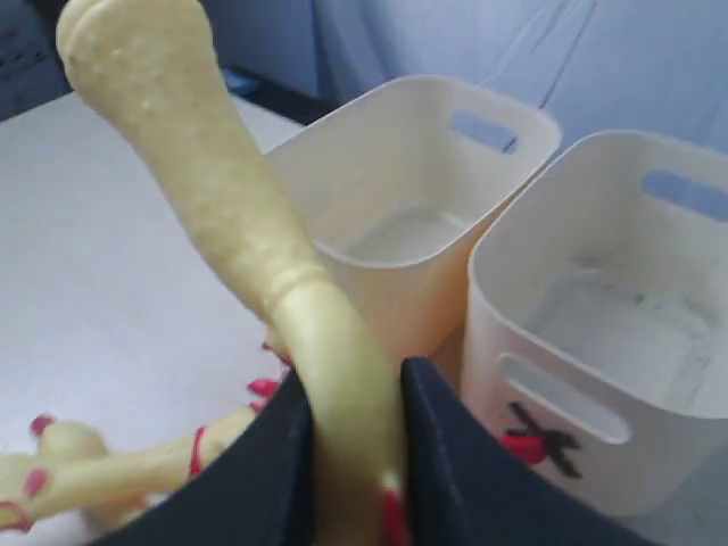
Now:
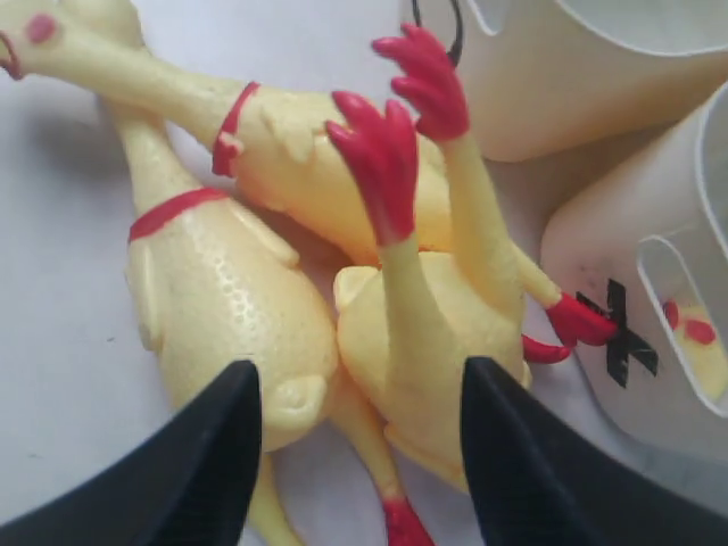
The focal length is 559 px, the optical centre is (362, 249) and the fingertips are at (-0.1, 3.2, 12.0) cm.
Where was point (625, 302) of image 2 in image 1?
[526, 414]
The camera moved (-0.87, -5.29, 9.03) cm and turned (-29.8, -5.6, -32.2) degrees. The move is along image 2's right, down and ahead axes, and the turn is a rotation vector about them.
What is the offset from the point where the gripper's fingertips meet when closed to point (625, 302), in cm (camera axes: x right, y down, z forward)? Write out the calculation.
Same point in image 1: (526, 414)
Lens distortion: small
With the camera's turn undone = (526, 414) rotated by (29.8, 5.6, 32.2) degrees = (543, 208)
Shift in y = 208 - 302 = -94 px
Pixels from centre = 208 - 249 = -41 px
Depth = (focal length · move down - pixels from centre · move ahead) / shift = (559 · (-5.29) - (-41) · 9.03) / (-94) = (-2957.11 - (-370.23)) / (-94) = -2586.88 / (-94) = 27.5 cm
Right of the camera = (x - centre x) · depth / focal length = (625 - 362) · 27.5 / 559 = 12.9 cm
Down from the camera = (y - centre y) · depth / focal length = (302 - 249) · 27.5 / 559 = 2.6 cm
Offset = (right, down, depth) - fingertips = (12.9, 2.6, 27.5) - (-0.1, 3.2, 12.0) = (13.0, -0.6, 15.5) cm
Is that point where the fingertips would close? no
